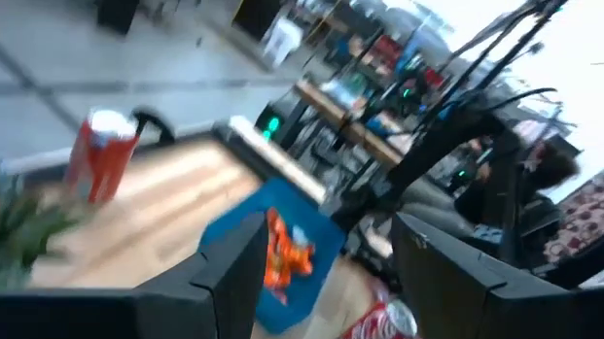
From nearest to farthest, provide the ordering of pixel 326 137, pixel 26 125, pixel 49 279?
pixel 49 279 → pixel 26 125 → pixel 326 137

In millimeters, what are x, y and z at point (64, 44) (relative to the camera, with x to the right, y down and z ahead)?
(-1729, -914, 2299)

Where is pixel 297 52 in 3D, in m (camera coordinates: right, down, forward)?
(-0.083, -2.064, 5.599)

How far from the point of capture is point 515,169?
47.8cm

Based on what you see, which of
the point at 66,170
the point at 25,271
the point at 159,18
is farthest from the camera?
the point at 159,18

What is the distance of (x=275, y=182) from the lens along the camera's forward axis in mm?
640

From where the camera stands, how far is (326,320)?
1.709 feet

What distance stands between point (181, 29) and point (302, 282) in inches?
170.36

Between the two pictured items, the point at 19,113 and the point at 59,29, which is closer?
the point at 19,113

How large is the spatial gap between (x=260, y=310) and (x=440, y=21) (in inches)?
212.74

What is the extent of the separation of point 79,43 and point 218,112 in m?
1.15

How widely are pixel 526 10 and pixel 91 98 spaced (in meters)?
2.86

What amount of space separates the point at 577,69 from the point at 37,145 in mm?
5809

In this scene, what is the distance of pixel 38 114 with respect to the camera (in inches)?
65.20

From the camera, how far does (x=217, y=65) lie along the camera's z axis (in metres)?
3.83

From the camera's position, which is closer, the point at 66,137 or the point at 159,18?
the point at 66,137

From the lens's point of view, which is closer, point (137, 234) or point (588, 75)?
point (137, 234)

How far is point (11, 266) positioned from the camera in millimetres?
268

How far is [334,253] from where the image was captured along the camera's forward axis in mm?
580

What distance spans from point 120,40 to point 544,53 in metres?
5.29

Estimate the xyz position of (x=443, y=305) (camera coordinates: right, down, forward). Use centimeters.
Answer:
(3.4, 3.3, 7.4)

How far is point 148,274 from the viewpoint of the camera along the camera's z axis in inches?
16.02

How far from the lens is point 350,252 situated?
690 millimetres
